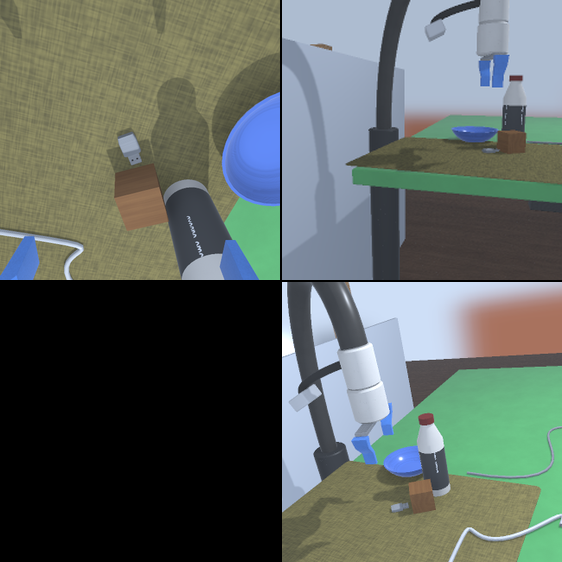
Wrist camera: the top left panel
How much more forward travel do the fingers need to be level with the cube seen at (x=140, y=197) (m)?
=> 0.098
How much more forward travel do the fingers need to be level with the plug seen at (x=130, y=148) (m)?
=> 0.134
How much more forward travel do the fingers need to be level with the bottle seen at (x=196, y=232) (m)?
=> 0.067
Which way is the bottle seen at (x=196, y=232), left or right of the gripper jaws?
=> right
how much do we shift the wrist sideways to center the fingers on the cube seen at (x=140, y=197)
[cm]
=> right: 1.1
